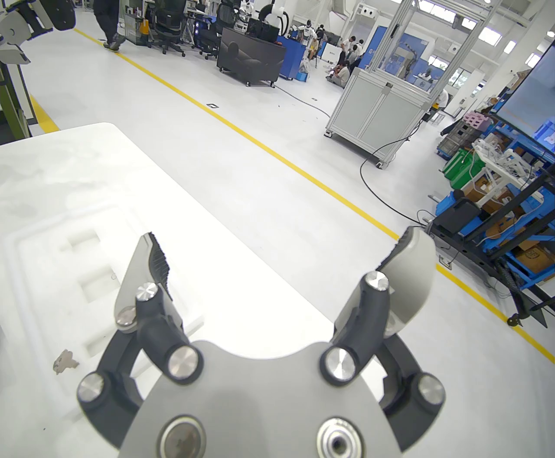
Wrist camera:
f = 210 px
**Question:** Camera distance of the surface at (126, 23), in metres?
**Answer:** About 2.938 m.

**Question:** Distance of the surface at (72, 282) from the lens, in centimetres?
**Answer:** About 31.7 cm.

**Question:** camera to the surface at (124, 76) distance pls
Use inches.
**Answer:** About 87.9 in.

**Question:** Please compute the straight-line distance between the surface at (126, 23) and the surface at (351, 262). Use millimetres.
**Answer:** About 4616 mm.

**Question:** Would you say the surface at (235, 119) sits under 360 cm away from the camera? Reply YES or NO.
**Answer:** YES.

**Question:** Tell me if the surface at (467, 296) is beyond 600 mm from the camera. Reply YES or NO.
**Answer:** YES.

